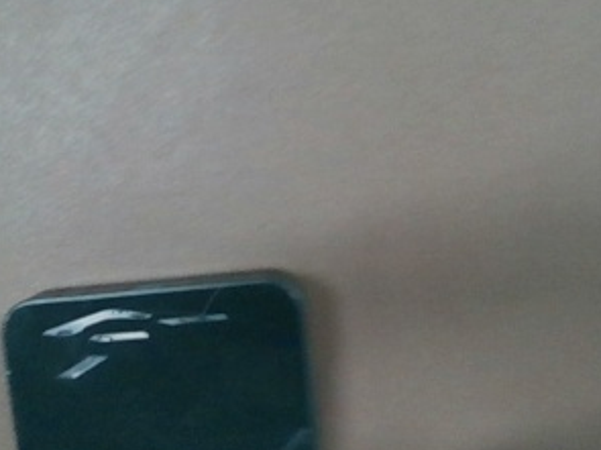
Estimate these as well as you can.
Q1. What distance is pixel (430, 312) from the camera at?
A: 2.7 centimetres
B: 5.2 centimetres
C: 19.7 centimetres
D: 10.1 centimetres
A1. C

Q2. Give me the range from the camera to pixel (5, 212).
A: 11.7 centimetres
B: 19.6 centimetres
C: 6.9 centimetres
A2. B

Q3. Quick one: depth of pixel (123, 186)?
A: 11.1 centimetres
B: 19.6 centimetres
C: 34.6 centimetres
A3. B

